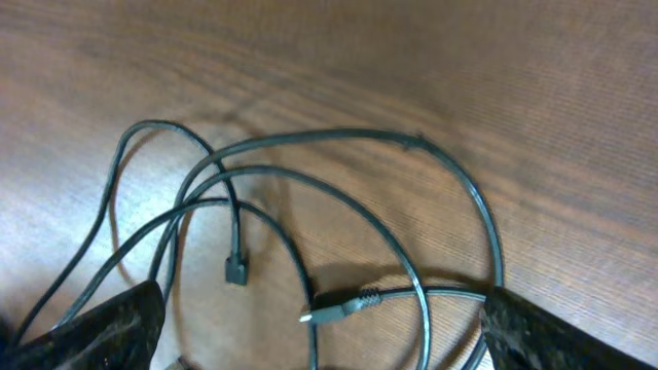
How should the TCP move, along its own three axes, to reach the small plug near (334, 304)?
5mm to the right; 82mm down; 83mm forward
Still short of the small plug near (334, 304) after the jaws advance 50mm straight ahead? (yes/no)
Yes
